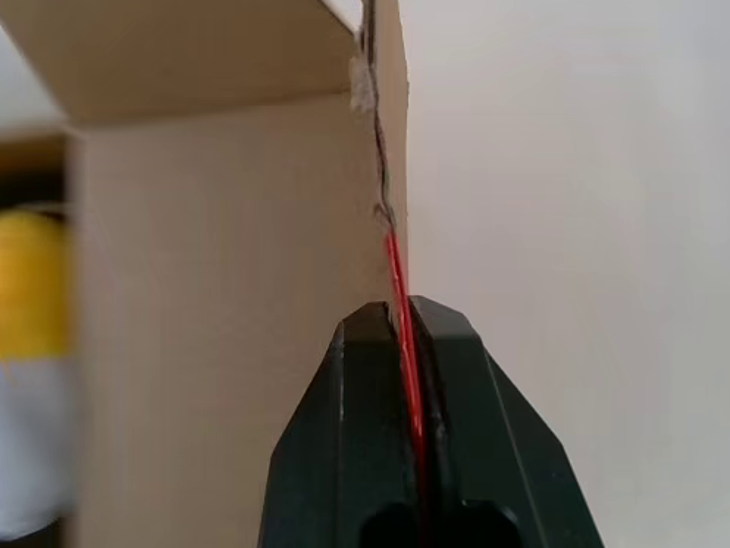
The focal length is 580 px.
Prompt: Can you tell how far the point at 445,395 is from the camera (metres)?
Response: Approximately 0.064 metres.

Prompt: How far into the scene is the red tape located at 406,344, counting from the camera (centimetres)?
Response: Approximately 7.2 centimetres.

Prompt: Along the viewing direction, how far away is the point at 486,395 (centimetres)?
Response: Approximately 6.5 centimetres.

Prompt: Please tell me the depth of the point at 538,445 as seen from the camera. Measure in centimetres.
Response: Approximately 6.2 centimetres.

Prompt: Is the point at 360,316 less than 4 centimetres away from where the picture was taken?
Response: No.

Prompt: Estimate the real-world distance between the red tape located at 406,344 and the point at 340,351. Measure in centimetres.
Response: Approximately 0.8 centimetres.

